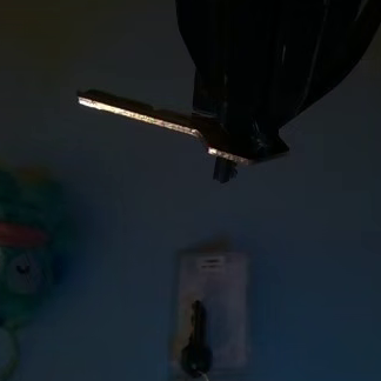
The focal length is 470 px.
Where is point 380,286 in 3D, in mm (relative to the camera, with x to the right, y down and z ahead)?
(167, 84, 403)

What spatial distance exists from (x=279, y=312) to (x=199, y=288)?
0.069 metres

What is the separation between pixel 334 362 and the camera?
36.6 cm

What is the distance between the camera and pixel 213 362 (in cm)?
33.6

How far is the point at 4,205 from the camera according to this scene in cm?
29.5

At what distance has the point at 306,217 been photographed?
1.320ft

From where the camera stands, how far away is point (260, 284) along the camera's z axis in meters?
0.368

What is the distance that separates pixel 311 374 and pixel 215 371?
78 millimetres

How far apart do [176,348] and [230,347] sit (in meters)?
0.039

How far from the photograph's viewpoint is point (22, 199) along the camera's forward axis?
0.302m

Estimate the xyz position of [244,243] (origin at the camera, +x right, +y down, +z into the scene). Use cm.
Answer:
(4.4, 4.2, 37.5)

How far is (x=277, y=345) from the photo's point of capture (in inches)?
14.01

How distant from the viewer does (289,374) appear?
352 mm

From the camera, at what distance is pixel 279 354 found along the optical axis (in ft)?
1.161

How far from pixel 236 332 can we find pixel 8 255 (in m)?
0.168

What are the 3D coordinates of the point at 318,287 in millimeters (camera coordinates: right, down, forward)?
(106, 80, 383)
